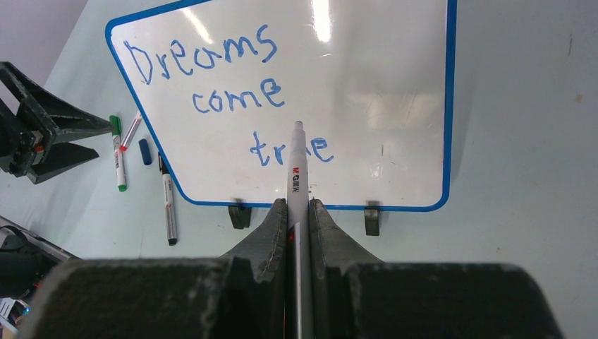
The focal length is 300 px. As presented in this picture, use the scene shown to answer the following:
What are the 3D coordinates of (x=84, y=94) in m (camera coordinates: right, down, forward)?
(-0.405, -0.144, 0.561)

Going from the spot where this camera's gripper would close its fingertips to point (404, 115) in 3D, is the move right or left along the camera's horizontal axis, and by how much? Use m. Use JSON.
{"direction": "right", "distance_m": 0.082}

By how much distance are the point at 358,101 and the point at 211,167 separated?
0.18 m

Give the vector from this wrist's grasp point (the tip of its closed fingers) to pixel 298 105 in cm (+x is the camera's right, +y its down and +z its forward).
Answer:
(-0.2, -7.4, 11.3)

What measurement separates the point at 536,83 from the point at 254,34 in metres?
0.28

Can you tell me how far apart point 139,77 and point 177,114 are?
4.8 centimetres

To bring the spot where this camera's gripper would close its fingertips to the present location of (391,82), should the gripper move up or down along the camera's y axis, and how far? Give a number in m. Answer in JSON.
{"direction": "up", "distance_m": 0.084}

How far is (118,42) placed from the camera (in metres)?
0.28

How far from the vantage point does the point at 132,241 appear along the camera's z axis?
1.386 ft

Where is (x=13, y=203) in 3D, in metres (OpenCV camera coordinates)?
(-0.526, 0.058, 0.548)

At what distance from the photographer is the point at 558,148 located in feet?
0.90

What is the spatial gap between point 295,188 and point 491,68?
292 mm

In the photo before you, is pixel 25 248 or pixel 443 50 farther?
pixel 25 248

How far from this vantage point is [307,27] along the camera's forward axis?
224mm

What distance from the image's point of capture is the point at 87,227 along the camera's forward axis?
462mm

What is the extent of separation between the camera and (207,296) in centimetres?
3.5

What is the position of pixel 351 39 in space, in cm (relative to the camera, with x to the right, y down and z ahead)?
(3.6, -9.6, 22.0)

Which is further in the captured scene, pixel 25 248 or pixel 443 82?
pixel 25 248

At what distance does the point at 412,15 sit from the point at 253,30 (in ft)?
0.39

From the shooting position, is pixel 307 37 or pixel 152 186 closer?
pixel 307 37

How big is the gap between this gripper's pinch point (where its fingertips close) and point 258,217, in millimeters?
223

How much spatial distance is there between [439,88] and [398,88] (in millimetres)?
29

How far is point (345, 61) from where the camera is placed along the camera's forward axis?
0.23 meters

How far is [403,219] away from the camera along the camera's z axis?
304 millimetres

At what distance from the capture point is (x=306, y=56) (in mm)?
237

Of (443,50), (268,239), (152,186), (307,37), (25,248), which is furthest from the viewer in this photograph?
(25,248)

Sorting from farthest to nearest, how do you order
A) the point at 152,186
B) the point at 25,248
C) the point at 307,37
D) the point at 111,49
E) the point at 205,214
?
the point at 25,248, the point at 152,186, the point at 205,214, the point at 111,49, the point at 307,37
